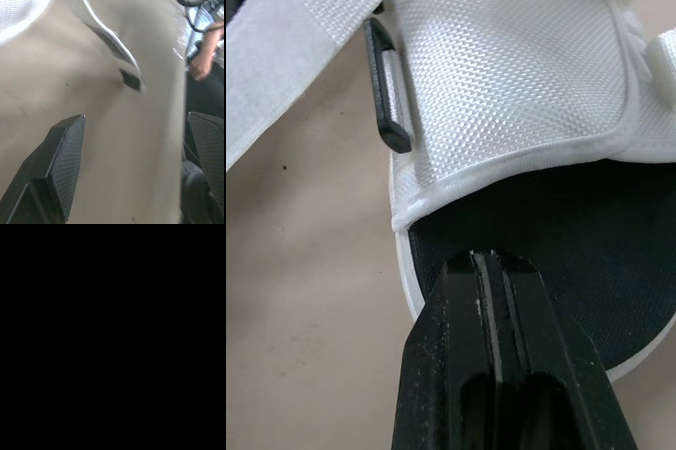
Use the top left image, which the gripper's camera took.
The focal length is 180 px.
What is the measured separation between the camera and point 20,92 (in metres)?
0.122

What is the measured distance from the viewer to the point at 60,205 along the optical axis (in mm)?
66

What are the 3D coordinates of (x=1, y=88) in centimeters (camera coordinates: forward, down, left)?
(11.8, -1.5, 6.8)

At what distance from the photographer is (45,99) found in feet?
0.422

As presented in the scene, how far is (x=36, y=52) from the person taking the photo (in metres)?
0.143

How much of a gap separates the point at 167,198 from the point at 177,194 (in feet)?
0.039

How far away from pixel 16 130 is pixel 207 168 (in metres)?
0.104

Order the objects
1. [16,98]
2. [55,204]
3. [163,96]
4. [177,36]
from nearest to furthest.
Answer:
[55,204] < [16,98] < [163,96] < [177,36]

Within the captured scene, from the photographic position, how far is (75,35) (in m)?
0.170

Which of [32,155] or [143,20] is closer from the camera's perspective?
[32,155]

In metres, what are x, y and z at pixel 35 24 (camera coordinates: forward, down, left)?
(0.153, -0.072, 0.062)

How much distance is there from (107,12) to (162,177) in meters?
0.187

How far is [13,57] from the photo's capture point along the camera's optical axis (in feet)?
0.429

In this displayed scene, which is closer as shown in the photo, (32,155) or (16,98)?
(32,155)

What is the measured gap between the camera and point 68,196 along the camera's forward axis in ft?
0.237

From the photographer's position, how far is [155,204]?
0.129 m

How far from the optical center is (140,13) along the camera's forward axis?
0.259 metres

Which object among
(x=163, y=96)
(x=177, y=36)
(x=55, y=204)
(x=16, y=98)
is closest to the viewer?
(x=55, y=204)

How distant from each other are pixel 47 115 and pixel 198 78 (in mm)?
918

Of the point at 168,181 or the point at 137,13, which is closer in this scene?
the point at 168,181

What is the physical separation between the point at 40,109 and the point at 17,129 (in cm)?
2.0

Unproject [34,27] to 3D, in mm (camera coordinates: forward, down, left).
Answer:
(151, -68, 62)

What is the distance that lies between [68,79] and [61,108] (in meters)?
0.028
